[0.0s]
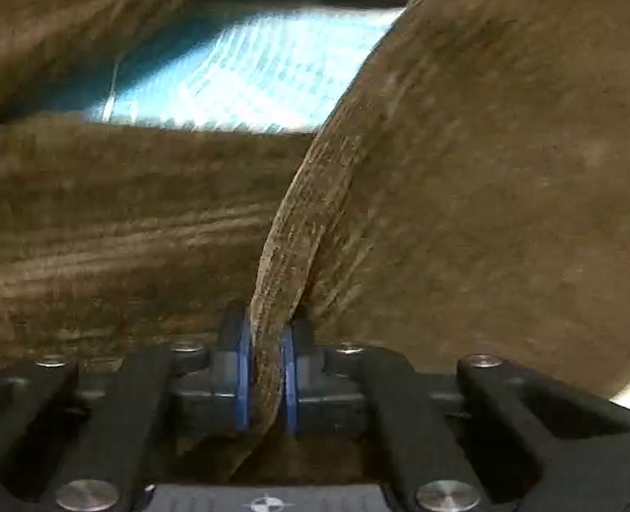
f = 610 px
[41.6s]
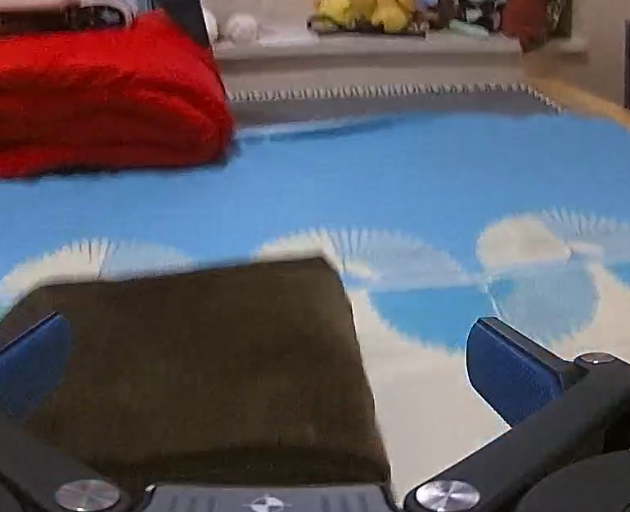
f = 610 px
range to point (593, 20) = 59.2 inches
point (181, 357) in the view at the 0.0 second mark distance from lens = 3.9 inches
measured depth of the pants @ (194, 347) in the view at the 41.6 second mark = 20.0 inches
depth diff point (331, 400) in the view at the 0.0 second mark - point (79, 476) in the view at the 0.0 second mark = 1.3 inches
